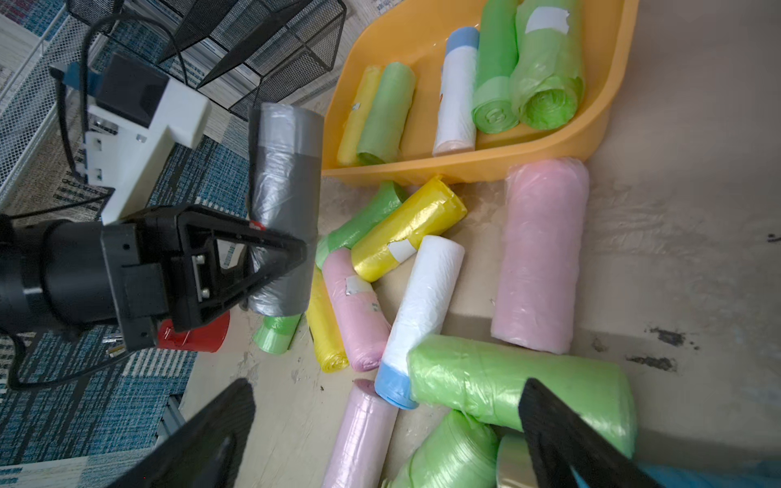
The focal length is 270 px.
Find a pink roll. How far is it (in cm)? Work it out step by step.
Pixel: (533, 321)
Edge pixels: (530, 348), (550, 159)
Apparent span = √((550 − 530)² + (348 − 159)²) = 190 px
Real span ≈ 13.0 cm
Distance = focal length × real span / apparent span = 270 × 13.0 / 190 = 18.5 cm
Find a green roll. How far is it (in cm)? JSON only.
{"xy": [467, 375], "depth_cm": 19.7}
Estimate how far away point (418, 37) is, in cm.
40.5
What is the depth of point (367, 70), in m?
0.424
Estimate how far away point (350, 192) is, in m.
0.450
